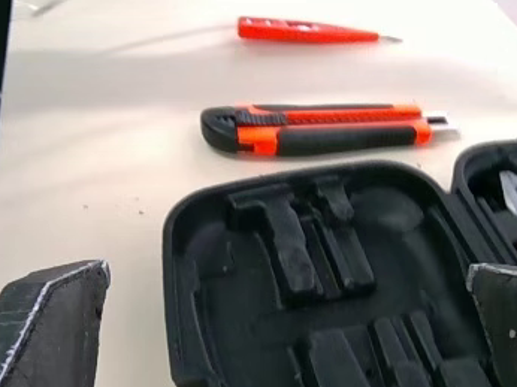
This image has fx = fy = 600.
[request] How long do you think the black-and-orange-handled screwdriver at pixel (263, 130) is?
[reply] 15.6 centimetres
